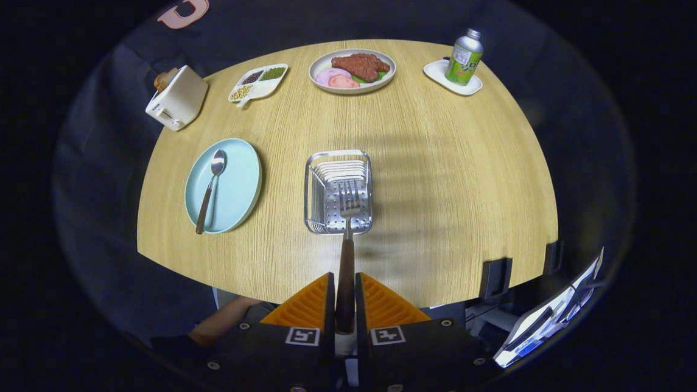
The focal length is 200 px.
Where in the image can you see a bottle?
(464, 57)

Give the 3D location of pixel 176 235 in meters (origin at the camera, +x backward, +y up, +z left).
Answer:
(-0.343, -0.111, 0.421)

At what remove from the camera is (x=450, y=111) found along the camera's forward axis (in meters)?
0.345

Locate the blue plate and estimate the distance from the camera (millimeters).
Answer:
(224, 185), 350 millimeters

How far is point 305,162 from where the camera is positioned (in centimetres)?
34.6

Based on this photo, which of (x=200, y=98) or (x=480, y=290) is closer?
(x=480, y=290)

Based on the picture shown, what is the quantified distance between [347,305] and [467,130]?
1.312ft

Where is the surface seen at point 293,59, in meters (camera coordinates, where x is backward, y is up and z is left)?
(-0.466, 0.494, 0.171)

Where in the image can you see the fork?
(347, 235)

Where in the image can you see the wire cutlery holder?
(335, 189)

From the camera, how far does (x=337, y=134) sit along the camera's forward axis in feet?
1.161

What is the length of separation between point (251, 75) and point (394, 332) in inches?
27.66

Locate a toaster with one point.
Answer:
[176,98]

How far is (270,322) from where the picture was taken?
77mm

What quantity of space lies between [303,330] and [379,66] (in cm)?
51.9

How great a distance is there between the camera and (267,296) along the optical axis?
0.971 feet

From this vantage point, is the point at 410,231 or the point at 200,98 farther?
the point at 200,98

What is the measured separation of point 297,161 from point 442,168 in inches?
10.17

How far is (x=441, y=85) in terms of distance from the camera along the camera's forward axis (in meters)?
0.367

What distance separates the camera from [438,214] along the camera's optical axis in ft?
0.988

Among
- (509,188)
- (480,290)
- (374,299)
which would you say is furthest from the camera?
(509,188)

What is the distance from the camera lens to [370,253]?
0.298m
